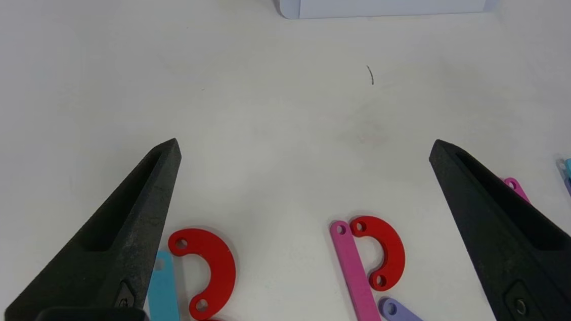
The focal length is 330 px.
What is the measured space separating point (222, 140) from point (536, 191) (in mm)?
365

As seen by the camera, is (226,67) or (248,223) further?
(226,67)

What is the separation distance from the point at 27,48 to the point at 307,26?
0.956ft

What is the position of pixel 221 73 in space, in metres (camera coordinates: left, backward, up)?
(0.067, -0.340, 0.091)

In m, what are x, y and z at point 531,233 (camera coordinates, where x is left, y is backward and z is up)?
(-0.063, -0.084, -0.019)

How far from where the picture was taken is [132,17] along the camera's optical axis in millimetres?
341

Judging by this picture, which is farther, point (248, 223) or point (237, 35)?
point (237, 35)

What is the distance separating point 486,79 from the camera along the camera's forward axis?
435 mm

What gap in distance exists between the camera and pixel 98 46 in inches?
12.53

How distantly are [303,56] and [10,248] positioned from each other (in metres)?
0.322

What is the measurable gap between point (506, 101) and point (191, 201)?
413 mm

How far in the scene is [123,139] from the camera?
289 millimetres

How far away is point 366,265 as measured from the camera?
30.0cm

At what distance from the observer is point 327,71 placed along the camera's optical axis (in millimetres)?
375

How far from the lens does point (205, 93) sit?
32.6 cm

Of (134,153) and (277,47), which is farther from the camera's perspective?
(277,47)

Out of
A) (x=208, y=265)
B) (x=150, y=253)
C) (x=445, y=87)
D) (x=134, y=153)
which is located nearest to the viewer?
(x=150, y=253)

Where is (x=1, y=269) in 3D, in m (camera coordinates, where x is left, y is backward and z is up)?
(0.207, -0.232, -0.079)

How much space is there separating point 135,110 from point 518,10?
58.0cm

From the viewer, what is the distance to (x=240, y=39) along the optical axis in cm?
36.3

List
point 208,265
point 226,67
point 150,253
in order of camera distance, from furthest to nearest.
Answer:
point 226,67 > point 208,265 > point 150,253

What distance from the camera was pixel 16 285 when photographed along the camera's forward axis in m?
0.231

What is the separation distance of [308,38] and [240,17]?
0.083 m
